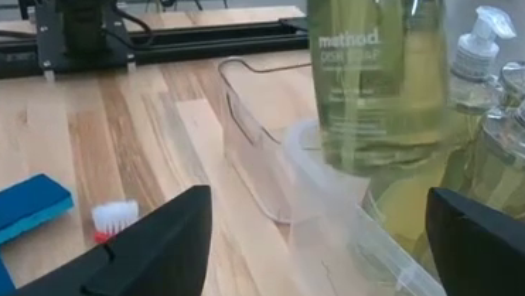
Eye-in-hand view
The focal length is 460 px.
the bottle at pixel column 375, row 3 left/right of gripper:
Right.
TCP approach offset of the bottle at pixel column 375, row 3:
16 centimeters.
